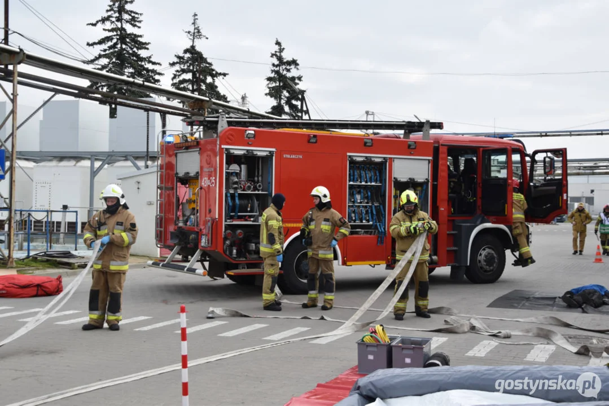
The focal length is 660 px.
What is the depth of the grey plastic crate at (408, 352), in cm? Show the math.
Endpoints: (391, 352), (430, 352)
True size ≈ 35.7 cm
Apparent size = 430 - 391 = 39 px
Depth = focal length * true size / apparent size = 660 * 35.7 / 39 = 604.2 cm
